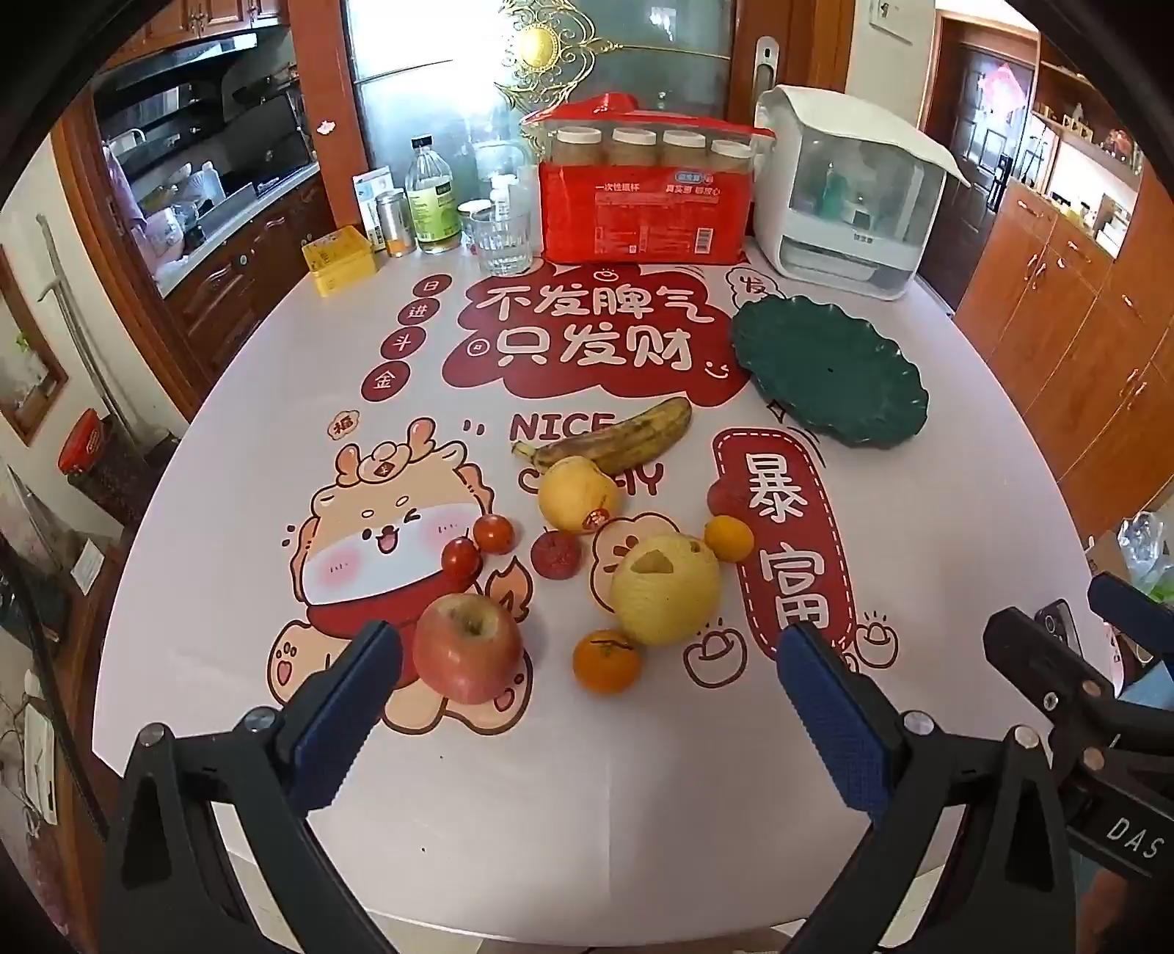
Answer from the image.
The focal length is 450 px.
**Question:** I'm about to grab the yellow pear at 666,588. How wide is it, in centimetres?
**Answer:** 6.5 cm

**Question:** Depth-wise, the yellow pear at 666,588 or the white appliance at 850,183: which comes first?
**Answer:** the yellow pear

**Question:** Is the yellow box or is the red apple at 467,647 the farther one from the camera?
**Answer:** the yellow box

